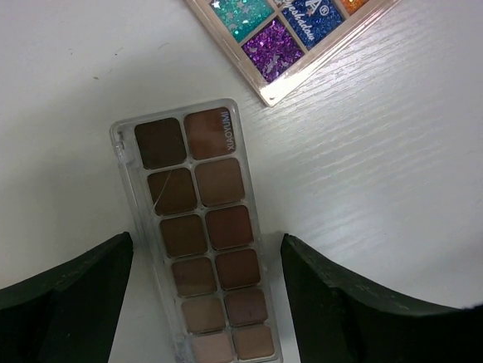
Looking down the gripper's axis, how far ahead of the tips is the eyeshadow palette @ <182, 157>? Tell me briefly.
Answer:
Approximately 2.0 cm.
What's the horizontal offset of the eyeshadow palette @ <182, 157> from the tool tip in this view? Tell me briefly.
Answer:
Estimate: 0.9 cm to the left.
